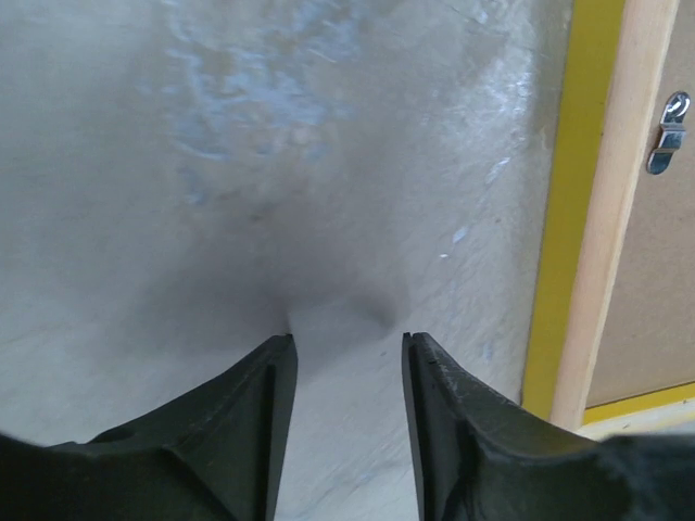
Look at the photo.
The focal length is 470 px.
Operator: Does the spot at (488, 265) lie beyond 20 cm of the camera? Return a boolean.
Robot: False
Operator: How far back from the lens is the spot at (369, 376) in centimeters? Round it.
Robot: 17 cm.
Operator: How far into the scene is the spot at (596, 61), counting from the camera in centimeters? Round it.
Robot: 12 cm.
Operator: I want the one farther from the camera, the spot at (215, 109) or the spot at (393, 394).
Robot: The spot at (393, 394).
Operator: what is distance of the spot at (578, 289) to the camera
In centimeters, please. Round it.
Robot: 15 cm.
